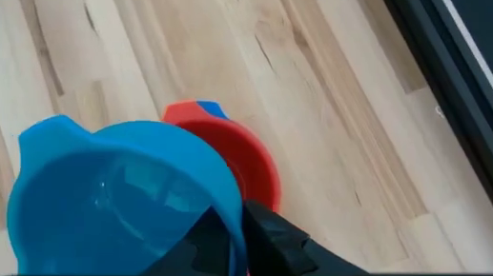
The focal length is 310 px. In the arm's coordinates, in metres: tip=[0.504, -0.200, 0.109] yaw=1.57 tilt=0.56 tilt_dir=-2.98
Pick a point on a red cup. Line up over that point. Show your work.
Red cup: pixel (239, 155)
Going straight down, the gripper lands at: (239, 213)
Error right in the picture ≈ 0.001 m
Error up in the picture ≈ 0.029 m
Picture right, in the arm's axes = (cos(yaw), sin(yaw)) = (cos(1.57), sin(1.57)) = (0.001, 1.000)
Picture up, in the arm's axes = (-sin(yaw), cos(yaw)) = (-1.000, 0.001)
Move = error right × picture right + error up × picture up = 0.001 × (0.001, 1.000) + 0.029 × (-1.000, 0.001) = (-0.029, 0.001) m
New position = tip + move = (0.504, -0.200) + (-0.029, 0.001) = (0.475, -0.199) m
Distance to move = √((-0.029)² + 0.001²) = 0.029 m
Lined up before the move (within 0.02 m)? 0.029 ≥ 0.02, so no
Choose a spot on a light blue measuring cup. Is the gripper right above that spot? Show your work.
Light blue measuring cup: pixel (121, 207)
Going straight down, the gripper lands at: (239, 213)
Error right in the picture ≈ -0.045 m
Error up in the picture ≈ 0.000 m
Picture right, in the arm's axes = (cos(yaw), sin(yaw)) = (cos(1.57), sin(1.57)) = (0.001, 1.000)
Picture up, in the arm's axes = (-sin(yaw), cos(yaw)) = (-1.000, 0.001)
Move = error right × picture right + error up × picture up = -0.045 × (0.001, 1.000) + 0.000 × (-1.000, 0.001) = (0.000, -0.045) m
New position = tip + move = (0.504, -0.200) + (0.000, -0.045) = (0.504, -0.245) m
Distance to move = √(0.000² + (-0.045)²) = 0.045 m
Lined up (within 0.02 m)? 0.045 ≥ 0.02, so no
